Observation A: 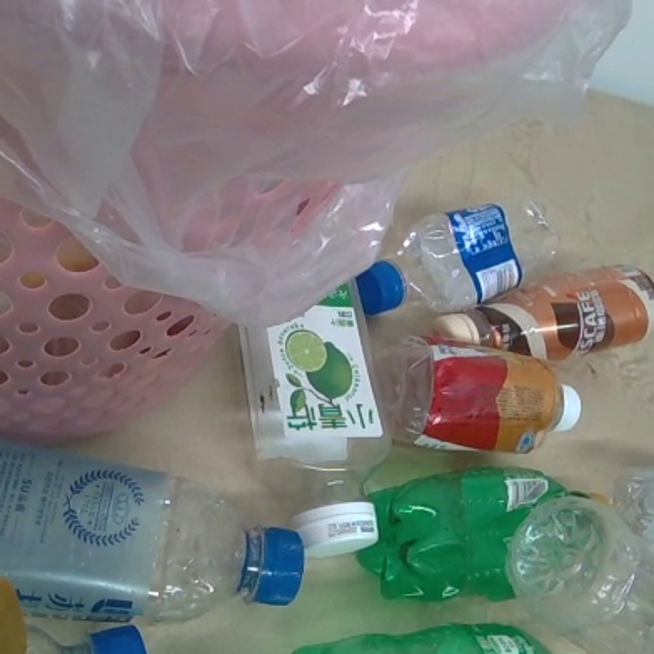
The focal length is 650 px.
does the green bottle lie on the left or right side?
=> Right.
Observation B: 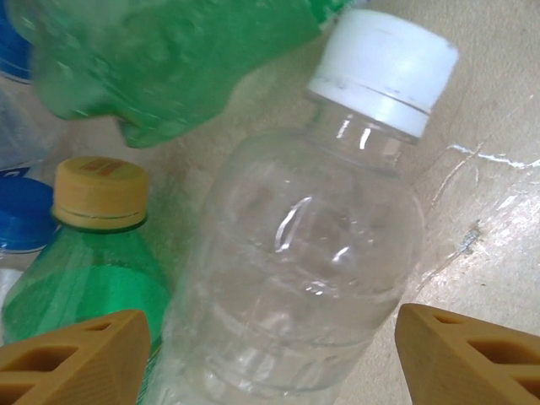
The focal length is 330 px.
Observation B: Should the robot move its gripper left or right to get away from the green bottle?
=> Right.
